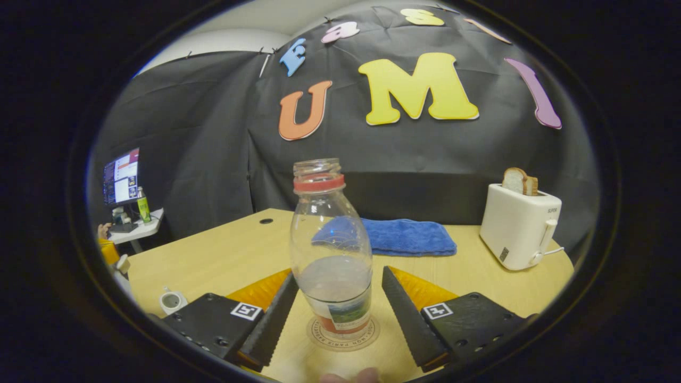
What distance is there between the surface at [393, 83] and the surface at [483, 204]?
A: 235 mm B: 348 mm C: 516 mm D: 765 mm
C: 516 mm
Check which of the surface at [265, 124] and the surface at [483, 204] is farther from the camera.
A: the surface at [483, 204] B: the surface at [265, 124]
B: the surface at [265, 124]
how far past the surface at [424, 77] is the surface at [393, 83], depth-wise
A: 38 mm B: 128 mm C: 70 mm
C: 70 mm
In terms of distance from the camera, by what margin does the surface at [426, 234] exceed the surface at [232, 271]?
A: 211 mm B: 147 mm C: 103 mm D: 302 mm
C: 103 mm
How far from the camera would you say the surface at [299, 248] is?
A: 56 mm B: 183 mm C: 101 mm
C: 101 mm
I'd like to know the distance between the surface at [424, 77] and the surface at [299, 248].
A: 2496 mm B: 1228 mm C: 297 mm D: 604 mm
D: 604 mm
